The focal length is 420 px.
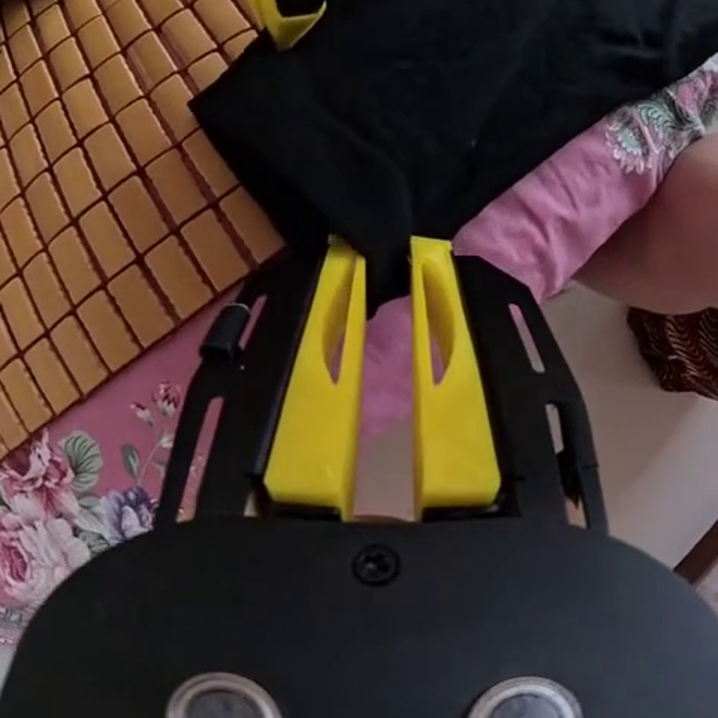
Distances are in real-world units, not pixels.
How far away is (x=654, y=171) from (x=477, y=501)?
1.016 ft

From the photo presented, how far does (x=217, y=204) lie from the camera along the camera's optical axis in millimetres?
219

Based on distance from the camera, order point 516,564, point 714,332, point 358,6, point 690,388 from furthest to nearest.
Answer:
point 690,388 → point 714,332 → point 358,6 → point 516,564

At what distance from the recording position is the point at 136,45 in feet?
0.668

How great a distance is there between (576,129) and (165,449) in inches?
12.72

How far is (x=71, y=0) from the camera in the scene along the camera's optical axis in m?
0.194

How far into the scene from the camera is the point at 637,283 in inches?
13.48

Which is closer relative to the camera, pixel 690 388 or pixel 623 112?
pixel 623 112

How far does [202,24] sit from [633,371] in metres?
1.126

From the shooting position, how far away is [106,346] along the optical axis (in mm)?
227

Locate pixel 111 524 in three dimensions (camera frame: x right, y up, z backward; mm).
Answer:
(-160, -118, -251)

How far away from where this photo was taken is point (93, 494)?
0.246m

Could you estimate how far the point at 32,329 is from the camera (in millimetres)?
224

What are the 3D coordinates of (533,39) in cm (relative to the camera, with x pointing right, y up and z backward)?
(11.1, 19.4, -19.6)

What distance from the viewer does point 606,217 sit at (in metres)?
0.246

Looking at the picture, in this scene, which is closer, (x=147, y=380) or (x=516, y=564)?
(x=516, y=564)

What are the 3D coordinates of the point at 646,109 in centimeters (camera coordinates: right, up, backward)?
(21.3, 16.8, -22.2)

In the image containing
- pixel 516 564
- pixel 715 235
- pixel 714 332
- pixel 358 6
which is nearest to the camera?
pixel 516 564

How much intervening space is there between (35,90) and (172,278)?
0.601 feet

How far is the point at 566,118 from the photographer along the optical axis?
8.28 inches

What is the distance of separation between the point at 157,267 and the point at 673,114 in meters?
0.381

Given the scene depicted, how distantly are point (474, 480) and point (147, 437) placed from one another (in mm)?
226

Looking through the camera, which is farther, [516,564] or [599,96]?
[599,96]
